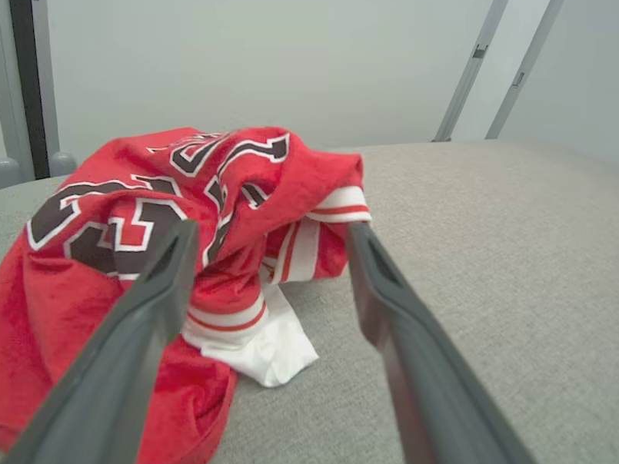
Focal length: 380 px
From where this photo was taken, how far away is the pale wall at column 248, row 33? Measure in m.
I'd say 0.638 meters.

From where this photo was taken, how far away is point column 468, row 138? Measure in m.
I'd say 1.176 meters.

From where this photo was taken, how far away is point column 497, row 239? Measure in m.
I'd say 0.366 meters.

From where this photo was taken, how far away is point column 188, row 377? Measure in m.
I'd say 0.173 meters.

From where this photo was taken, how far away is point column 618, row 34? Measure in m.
I'd say 0.797 meters.

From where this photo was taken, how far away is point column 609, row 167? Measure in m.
I'd say 0.713 meters.

